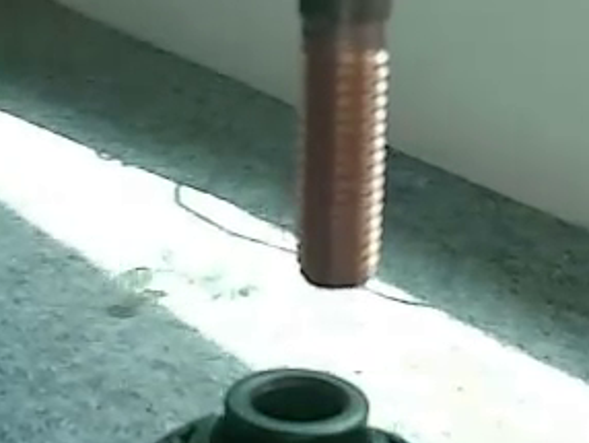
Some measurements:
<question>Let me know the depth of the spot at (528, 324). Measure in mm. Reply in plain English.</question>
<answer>Relative to the camera, the spot at (528, 324) sits at a depth of 393 mm.</answer>
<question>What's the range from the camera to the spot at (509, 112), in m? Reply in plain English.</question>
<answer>Along the camera's viewing axis, the spot at (509, 112) is 0.490 m out.</answer>
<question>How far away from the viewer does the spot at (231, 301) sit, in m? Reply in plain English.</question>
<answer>The spot at (231, 301) appears at a camera distance of 0.382 m.</answer>
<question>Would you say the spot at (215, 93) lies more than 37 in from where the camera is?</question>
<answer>No.</answer>
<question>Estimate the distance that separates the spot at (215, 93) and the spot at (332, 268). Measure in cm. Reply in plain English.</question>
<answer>The distance of the spot at (215, 93) from the spot at (332, 268) is about 48.1 cm.</answer>
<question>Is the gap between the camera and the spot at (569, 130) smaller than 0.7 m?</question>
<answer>Yes.</answer>
